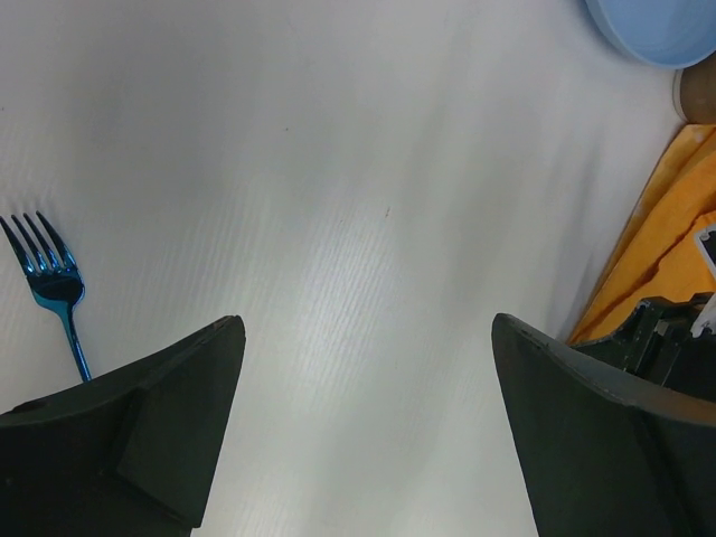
### Would the point at 114,520 be farther from the viewpoint than the cup at 699,95? Write 1 for yes and 0 for no.
0

### Please report the distance between the lens and the cloth at 660,257.
0.416 meters.

### Which has the lower depth value, the fork at 50,280 or the point at 666,171?
The fork at 50,280.

### Please determine how far apart the fork at 50,280 and the cup at 699,95 are.
0.502 meters.

### Judging from the image, how far is the point at 271,216 from the cloth at 660,257?
0.373 meters.

### The point at 677,153 or the point at 46,179: which one is nearer the camera?
The point at 46,179.

### What's farther from the viewpoint: the point at 621,514 or the point at 271,216?
The point at 271,216.

### What's the depth to the point at 235,270?
0.267 meters.

